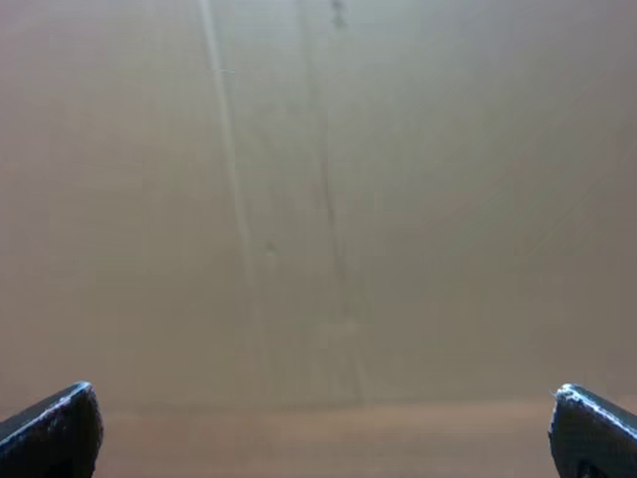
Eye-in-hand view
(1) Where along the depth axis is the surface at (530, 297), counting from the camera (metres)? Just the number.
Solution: 0.589
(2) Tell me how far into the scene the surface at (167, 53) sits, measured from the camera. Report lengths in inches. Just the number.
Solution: 27.5
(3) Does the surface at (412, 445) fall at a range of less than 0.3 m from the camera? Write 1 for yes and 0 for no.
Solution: 0
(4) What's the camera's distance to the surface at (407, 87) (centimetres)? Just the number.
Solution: 60.2
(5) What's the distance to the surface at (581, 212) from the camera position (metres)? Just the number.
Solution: 0.560
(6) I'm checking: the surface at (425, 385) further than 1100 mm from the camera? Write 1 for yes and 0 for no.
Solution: 0
